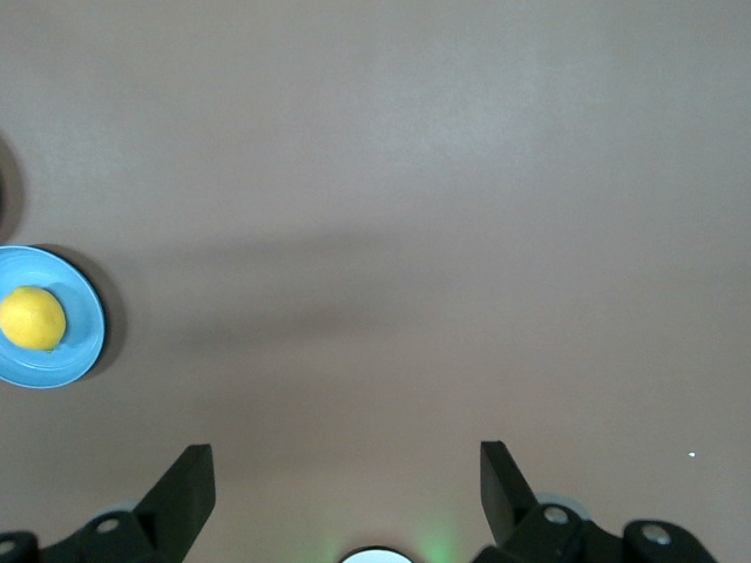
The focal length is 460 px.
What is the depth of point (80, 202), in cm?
58.3
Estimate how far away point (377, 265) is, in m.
0.595
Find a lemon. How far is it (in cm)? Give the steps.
Pixel: (32, 318)
Opposite edges: (33, 286), (33, 350)
Span in the image = 350 - 286 = 64 px
Physical span ≈ 8.1 cm
Distance = focal length · physical span / span in the image = 460 · 8.1 / 64 = 58.2 cm
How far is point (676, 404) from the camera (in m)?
0.631
